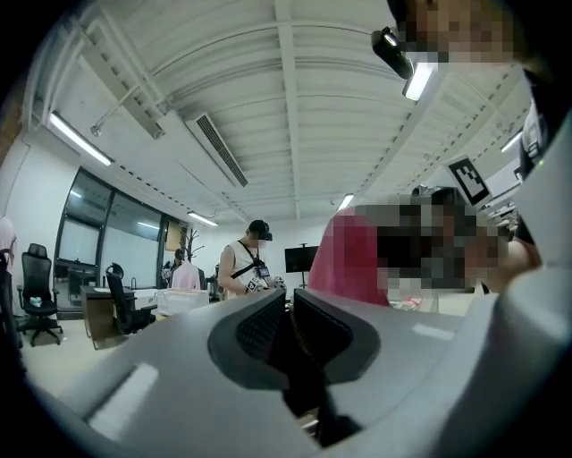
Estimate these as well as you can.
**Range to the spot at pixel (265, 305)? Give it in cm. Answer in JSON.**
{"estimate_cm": 7.9}

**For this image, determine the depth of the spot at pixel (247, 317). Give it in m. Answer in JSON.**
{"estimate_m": 0.063}

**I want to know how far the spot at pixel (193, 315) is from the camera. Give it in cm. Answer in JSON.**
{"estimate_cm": 5.7}

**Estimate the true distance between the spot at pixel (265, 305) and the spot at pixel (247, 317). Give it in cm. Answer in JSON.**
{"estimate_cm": 1.7}

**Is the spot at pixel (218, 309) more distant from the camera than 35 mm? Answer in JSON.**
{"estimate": true}

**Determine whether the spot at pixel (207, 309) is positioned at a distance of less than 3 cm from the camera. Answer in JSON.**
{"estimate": false}

